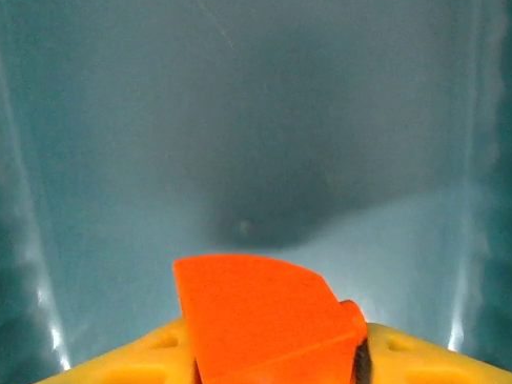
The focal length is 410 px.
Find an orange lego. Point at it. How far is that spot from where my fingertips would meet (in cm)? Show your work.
Where the fingertips would meet: pixel (288, 343), depth ≈ 9.3 cm
Orange lego: pixel (274, 340), depth ≈ 7.5 cm
Forward = object depth - fingertip depth = 7.5 - 9.3 = -1.8 cm
Right of the fingertips ≈ -0.3 cm
Down from the fingertips ≈ -0.8 cm
Total distance = √(forward² + right² + down²) = √((-1.8)² + (-0.3)² + (-0.8)²) = 2.0 cm
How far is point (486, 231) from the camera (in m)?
0.116
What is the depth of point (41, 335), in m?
0.127
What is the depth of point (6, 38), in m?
0.105
